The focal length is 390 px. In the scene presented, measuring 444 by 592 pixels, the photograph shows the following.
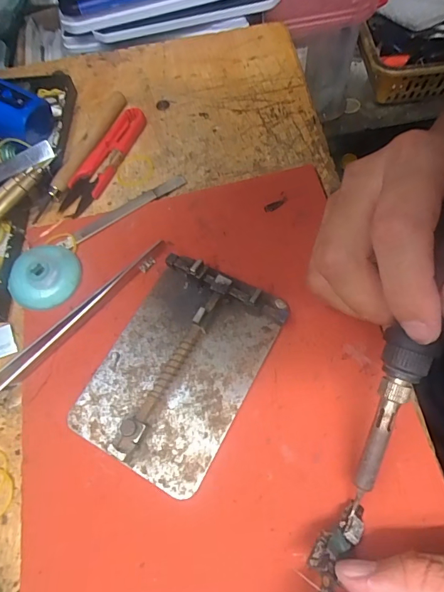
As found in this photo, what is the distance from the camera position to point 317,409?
206 mm

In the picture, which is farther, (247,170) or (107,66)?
(107,66)

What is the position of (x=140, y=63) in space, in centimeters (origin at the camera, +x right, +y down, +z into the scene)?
(-7.1, -20.1, 34.0)

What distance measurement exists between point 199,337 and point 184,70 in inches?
9.42

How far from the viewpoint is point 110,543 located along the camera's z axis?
0.188 metres

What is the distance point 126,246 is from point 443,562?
0.227m

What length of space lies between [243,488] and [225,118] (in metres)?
0.259

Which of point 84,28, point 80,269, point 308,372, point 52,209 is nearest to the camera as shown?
point 308,372

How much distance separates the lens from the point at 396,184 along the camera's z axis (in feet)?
0.514

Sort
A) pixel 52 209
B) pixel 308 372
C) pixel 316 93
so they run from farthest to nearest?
pixel 316 93 → pixel 52 209 → pixel 308 372

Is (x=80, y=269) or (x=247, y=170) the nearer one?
(x=80, y=269)

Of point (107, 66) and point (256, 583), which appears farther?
point (107, 66)

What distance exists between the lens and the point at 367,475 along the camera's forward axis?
17.6 cm

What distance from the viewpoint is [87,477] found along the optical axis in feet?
0.659

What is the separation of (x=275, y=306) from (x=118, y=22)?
305 mm

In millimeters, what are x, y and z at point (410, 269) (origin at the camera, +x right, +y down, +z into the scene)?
(71, -10, 149)

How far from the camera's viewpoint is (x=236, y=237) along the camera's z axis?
0.256 metres

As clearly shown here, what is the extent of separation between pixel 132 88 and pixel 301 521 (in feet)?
1.092

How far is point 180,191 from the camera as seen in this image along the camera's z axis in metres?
0.280

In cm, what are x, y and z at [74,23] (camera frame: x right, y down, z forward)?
(-13.0, -24.1, 34.8)

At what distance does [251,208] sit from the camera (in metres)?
0.263

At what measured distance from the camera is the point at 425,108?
1.740 feet

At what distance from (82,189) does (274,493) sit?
234 mm
